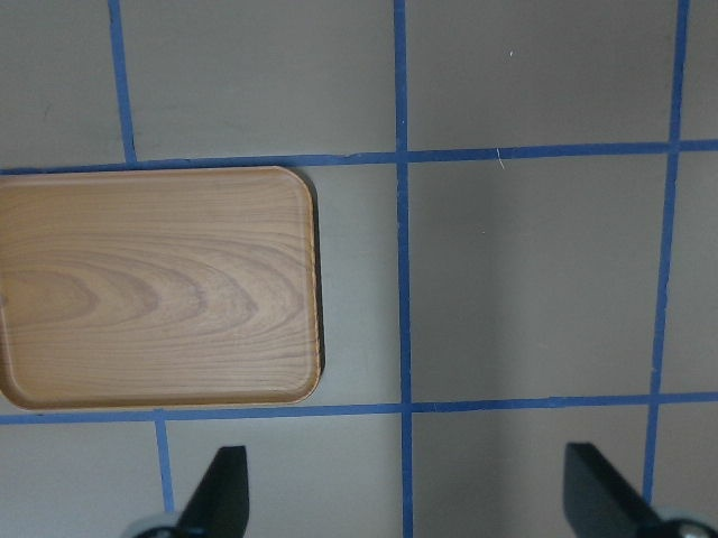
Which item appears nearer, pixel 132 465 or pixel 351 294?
pixel 351 294

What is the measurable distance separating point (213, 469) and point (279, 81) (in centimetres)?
38.4

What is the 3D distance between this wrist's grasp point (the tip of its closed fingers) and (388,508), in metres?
0.409

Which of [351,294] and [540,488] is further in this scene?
[540,488]

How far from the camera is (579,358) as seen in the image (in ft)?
1.623

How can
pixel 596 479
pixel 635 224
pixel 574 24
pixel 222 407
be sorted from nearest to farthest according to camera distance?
pixel 596 479, pixel 574 24, pixel 635 224, pixel 222 407

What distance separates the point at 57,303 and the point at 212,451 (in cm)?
20.4

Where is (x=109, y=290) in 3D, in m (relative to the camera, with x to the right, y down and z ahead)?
(-0.237, 0.021, 0.483)

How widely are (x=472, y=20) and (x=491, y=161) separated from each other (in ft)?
0.393

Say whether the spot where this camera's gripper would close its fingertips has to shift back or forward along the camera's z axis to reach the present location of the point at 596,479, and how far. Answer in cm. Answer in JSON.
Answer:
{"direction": "back", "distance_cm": 3.4}

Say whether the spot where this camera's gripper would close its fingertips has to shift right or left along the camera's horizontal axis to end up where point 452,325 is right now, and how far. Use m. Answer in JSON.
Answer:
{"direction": "right", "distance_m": 0.072}

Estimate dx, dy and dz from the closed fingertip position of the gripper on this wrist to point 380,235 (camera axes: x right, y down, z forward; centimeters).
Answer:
(0.4, -8.8, 31.4)

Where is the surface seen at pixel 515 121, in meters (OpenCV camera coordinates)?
(0.133, -0.129, 0.455)

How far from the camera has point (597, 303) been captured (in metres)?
0.485

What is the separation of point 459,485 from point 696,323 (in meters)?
0.276

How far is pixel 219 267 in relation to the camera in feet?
1.568

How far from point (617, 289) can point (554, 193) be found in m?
0.110

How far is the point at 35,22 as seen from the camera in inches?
17.38

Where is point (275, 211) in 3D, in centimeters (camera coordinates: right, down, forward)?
(-8.0, -5.1, 46.8)

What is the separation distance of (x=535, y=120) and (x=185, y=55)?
1.014ft

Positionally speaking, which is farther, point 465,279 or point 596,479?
point 465,279

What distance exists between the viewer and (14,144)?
0.460 m

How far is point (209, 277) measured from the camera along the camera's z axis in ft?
1.574

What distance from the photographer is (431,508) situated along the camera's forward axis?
52.5cm

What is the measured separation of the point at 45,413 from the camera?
50.4 cm

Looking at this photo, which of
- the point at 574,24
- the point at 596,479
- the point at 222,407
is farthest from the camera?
the point at 222,407

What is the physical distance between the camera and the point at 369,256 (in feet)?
1.566
